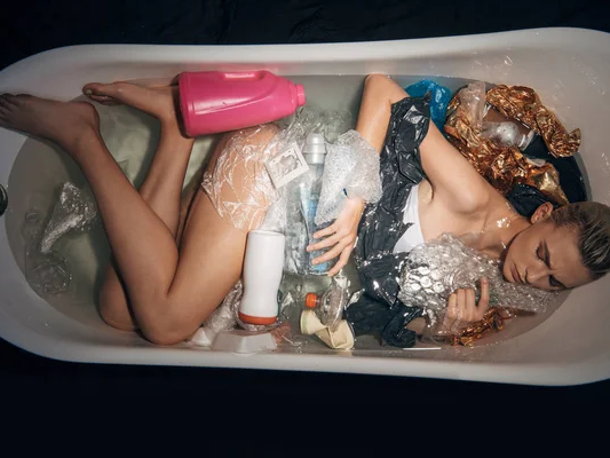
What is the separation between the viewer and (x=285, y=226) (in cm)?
110

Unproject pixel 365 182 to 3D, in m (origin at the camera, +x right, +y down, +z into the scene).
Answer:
(0.13, -0.10, 1.05)

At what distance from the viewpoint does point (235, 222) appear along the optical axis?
1.05 metres

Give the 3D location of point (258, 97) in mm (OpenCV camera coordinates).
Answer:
(-99, -277, 1017)

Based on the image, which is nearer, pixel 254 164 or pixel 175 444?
pixel 254 164

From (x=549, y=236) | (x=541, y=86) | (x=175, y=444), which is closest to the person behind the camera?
(x=549, y=236)

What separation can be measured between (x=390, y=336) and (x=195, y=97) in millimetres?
702

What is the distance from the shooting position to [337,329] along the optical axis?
114 cm

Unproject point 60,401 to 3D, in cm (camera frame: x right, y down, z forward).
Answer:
(-73, 51, 142)

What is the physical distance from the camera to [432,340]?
1.20 m

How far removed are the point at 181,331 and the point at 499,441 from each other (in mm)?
982

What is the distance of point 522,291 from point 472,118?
42 cm

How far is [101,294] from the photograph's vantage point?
3.81ft

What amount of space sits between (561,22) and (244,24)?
95cm

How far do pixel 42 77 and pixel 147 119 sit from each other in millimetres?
252

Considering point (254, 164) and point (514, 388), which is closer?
point (254, 164)

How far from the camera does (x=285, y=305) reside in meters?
1.22

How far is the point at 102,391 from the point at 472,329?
1.06 meters

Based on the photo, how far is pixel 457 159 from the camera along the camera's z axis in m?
1.05

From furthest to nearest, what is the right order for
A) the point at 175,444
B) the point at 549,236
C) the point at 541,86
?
1. the point at 175,444
2. the point at 541,86
3. the point at 549,236

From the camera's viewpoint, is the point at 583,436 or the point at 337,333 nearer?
the point at 337,333

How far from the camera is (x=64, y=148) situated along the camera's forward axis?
107cm

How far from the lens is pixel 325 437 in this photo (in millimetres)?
1392
